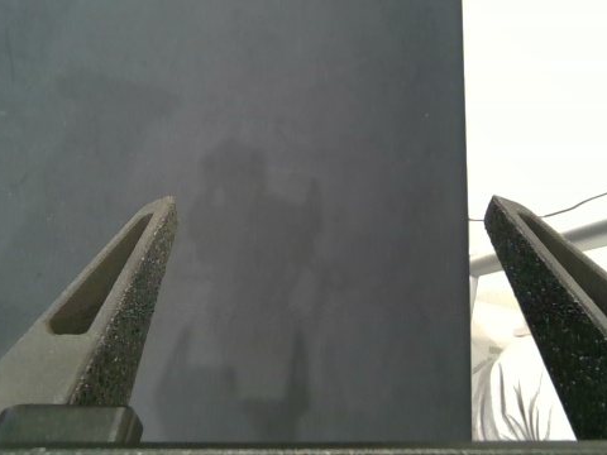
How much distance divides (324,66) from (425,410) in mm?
386

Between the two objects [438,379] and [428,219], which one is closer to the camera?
[438,379]

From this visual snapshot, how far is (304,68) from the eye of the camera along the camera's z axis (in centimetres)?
46.8

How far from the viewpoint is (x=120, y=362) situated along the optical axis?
8.2 cm

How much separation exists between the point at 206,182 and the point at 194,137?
50 mm

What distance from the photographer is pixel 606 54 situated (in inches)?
27.88

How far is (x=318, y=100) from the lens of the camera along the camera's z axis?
18.21 inches

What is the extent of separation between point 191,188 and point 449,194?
28.9cm

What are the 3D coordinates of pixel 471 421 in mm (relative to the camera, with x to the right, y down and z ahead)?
(171, 199, 422)

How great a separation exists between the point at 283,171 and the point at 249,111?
0.07 m

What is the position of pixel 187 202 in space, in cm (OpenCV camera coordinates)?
(-11.2, -2.4, 39.2)

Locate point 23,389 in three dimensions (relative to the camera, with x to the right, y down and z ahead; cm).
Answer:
(-4.6, 2.7, 6.6)

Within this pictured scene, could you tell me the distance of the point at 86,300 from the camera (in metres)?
0.09

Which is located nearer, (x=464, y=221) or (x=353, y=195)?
(x=353, y=195)

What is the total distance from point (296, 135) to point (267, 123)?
0.111ft

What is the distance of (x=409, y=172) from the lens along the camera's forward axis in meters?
0.47

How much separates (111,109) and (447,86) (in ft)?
1.29

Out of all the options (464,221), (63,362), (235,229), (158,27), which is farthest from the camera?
(464,221)

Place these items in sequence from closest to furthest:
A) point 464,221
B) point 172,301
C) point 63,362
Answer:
point 63,362, point 172,301, point 464,221

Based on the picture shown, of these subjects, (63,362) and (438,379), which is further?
(438,379)

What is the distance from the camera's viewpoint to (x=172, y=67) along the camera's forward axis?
0.42m

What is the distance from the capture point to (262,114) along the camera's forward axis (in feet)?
1.44

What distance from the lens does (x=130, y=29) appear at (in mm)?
424
